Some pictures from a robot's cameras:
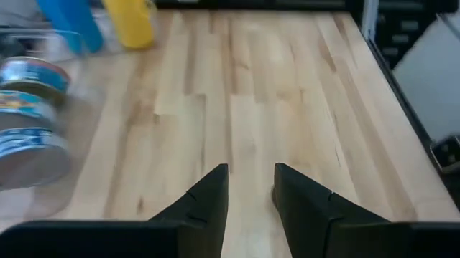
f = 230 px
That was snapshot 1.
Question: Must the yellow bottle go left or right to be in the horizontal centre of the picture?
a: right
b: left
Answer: a

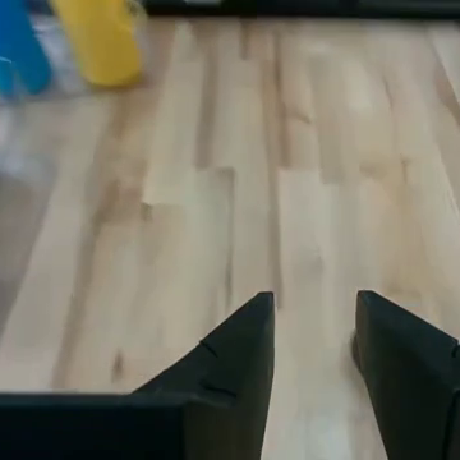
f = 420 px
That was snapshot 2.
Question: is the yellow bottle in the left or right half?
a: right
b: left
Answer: b

